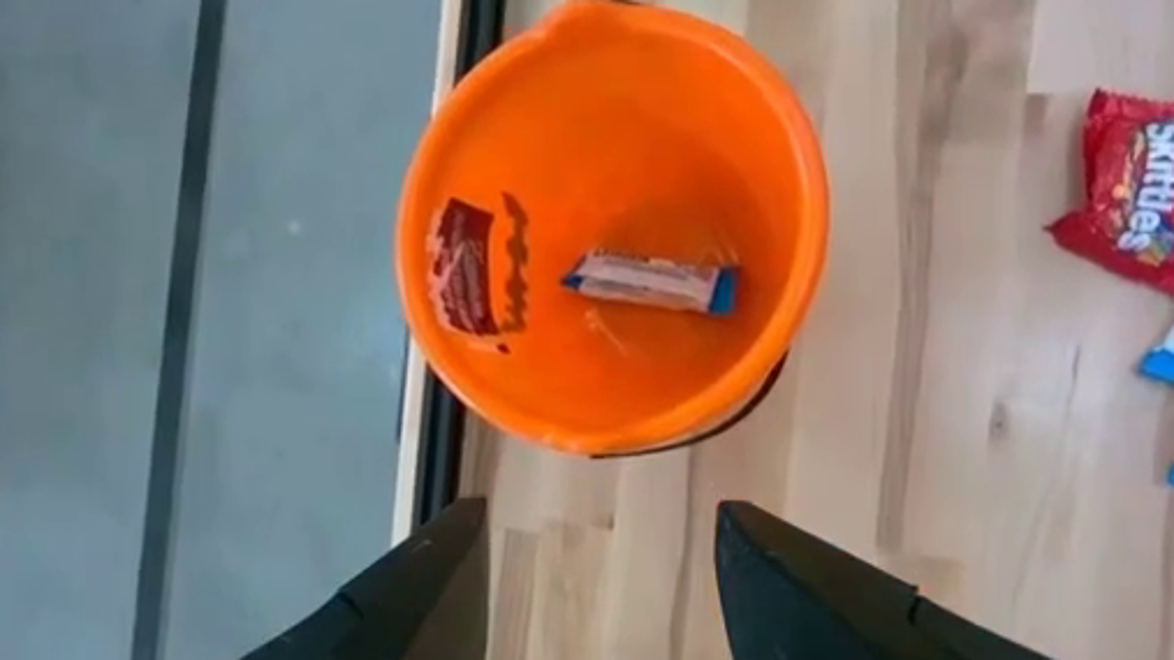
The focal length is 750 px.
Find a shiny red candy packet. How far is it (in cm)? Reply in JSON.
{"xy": [1170, 151], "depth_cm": 31.4}
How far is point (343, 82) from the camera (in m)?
1.478
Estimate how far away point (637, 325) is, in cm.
39.8
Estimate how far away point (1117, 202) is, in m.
0.319
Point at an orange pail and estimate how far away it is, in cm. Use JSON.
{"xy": [619, 140], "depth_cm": 35.3}
